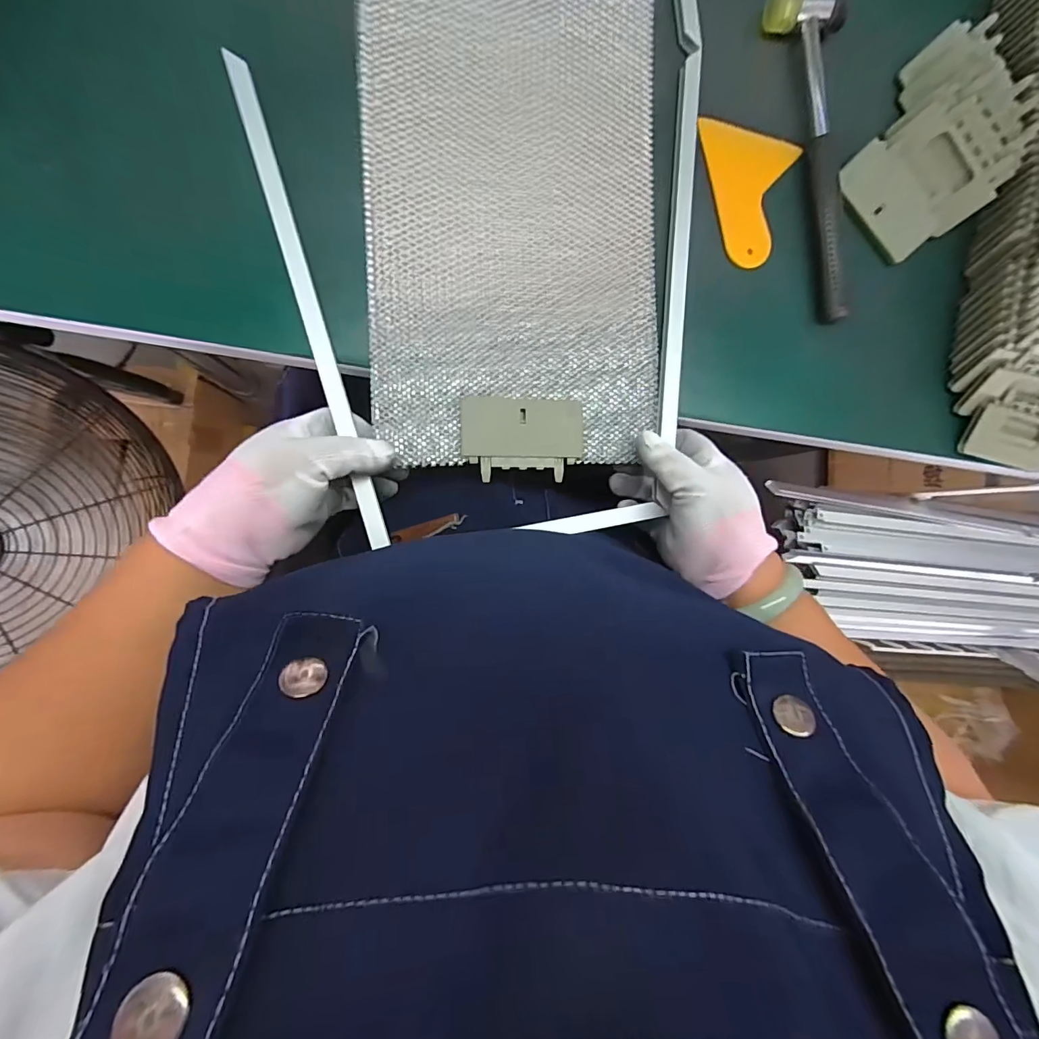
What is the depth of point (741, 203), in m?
0.351
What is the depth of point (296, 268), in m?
0.303
